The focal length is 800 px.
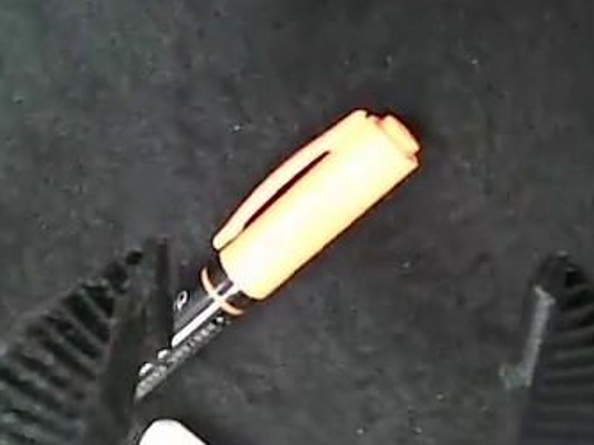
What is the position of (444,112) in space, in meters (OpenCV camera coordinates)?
(0.027, -0.020, 0.147)

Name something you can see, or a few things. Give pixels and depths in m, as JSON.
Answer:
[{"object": "orange cap", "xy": [309, 202], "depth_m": 0.153}]

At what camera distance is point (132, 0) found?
5.79 inches

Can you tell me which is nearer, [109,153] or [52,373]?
[52,373]

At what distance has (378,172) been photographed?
15.0cm

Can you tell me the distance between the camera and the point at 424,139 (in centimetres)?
15.0

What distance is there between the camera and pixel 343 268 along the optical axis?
0.529 feet

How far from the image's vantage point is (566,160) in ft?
0.49

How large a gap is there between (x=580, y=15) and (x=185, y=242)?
8.5 centimetres

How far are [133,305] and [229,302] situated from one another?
49mm

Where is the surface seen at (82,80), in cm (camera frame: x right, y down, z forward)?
(-4.2, -2.8, 15.3)

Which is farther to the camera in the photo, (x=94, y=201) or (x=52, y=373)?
(x=94, y=201)

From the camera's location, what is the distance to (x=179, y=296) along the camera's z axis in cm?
16.8

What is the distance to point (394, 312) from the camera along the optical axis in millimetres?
164

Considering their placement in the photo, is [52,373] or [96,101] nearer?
[52,373]

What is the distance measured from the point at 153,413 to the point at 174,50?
8.2 cm

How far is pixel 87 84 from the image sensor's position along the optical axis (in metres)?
0.15
